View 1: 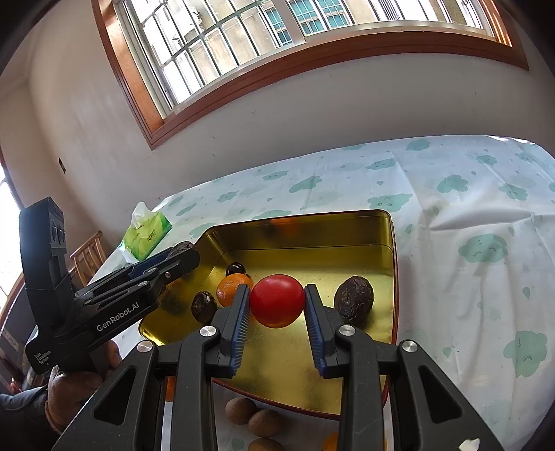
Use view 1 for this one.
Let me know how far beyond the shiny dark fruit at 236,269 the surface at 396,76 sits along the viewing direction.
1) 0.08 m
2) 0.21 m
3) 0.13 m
3)

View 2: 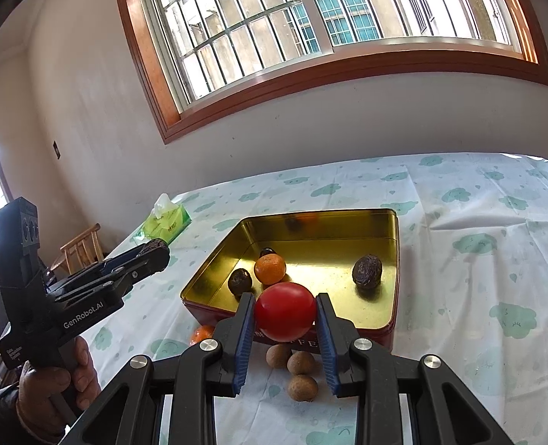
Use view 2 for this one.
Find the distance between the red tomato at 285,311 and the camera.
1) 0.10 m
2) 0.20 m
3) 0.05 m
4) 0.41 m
1)

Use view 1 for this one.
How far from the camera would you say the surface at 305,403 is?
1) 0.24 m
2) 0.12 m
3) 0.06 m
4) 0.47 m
2)

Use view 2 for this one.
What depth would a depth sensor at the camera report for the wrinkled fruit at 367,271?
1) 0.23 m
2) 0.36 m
1)

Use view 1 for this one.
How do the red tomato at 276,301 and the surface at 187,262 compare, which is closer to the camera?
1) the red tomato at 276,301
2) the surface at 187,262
1)

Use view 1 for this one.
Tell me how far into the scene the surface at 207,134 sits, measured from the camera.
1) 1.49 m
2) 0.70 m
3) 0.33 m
2)

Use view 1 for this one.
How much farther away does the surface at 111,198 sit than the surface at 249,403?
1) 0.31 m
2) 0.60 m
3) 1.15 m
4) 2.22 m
3)

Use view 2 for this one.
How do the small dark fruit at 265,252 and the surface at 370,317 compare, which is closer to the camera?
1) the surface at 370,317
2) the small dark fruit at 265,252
1)

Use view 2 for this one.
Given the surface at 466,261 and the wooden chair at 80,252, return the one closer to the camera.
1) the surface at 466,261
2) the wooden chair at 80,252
1)

